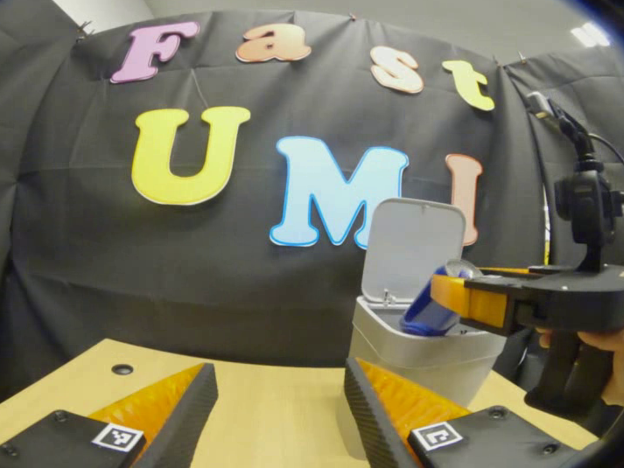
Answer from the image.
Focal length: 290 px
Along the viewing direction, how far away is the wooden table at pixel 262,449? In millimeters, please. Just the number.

361

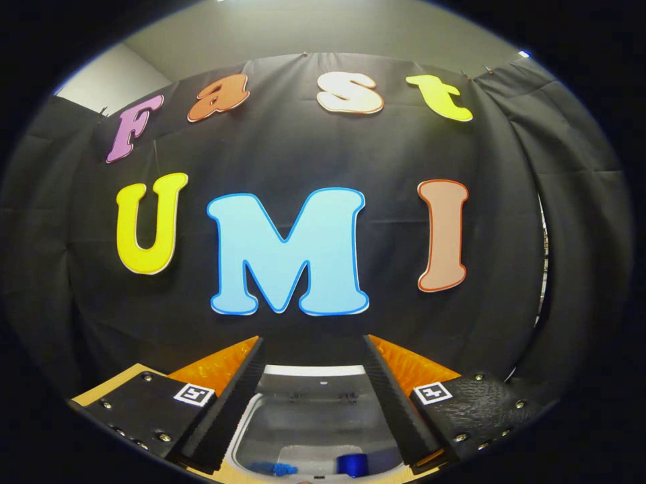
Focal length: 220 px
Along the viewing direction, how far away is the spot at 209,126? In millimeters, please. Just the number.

452

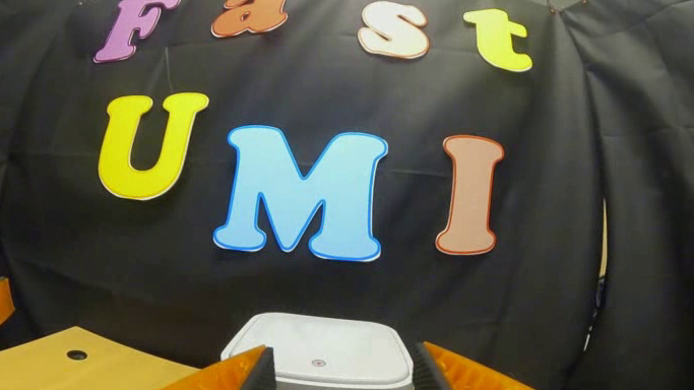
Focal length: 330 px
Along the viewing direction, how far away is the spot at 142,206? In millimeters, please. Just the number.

646

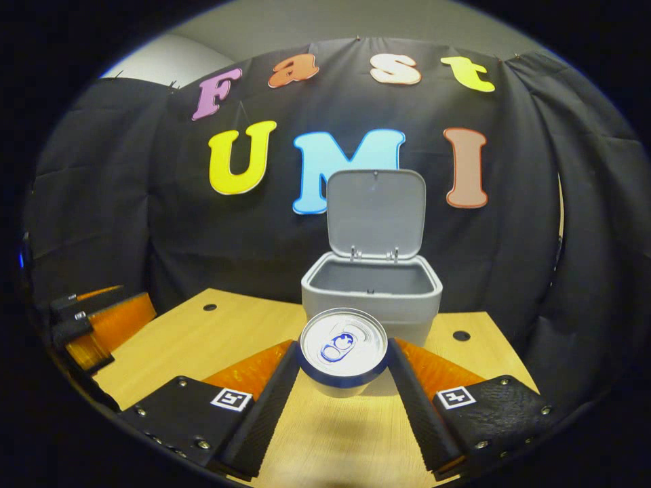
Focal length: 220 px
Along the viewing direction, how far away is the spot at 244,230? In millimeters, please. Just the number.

734

